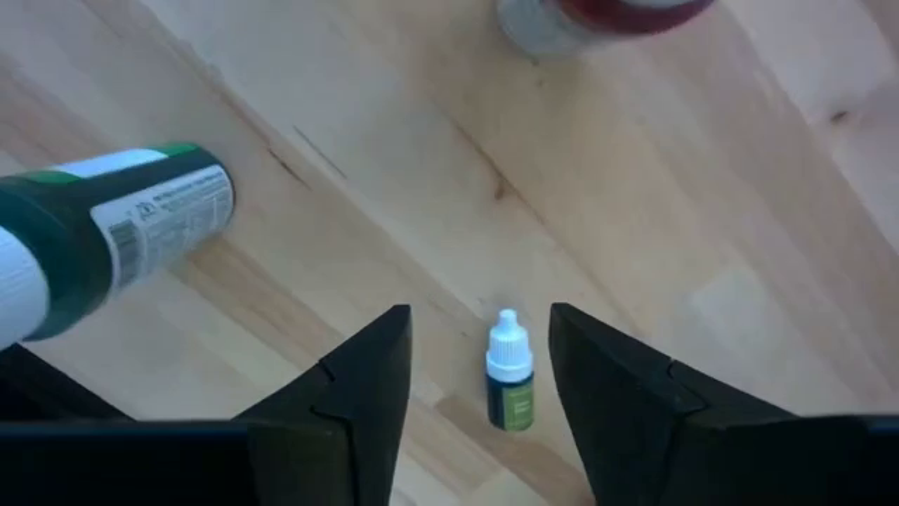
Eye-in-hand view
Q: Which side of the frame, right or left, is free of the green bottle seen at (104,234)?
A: right
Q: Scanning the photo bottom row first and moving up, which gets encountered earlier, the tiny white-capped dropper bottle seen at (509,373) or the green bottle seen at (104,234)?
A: the tiny white-capped dropper bottle
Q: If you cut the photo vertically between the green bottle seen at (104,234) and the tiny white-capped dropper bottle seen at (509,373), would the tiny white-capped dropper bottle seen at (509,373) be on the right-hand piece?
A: yes
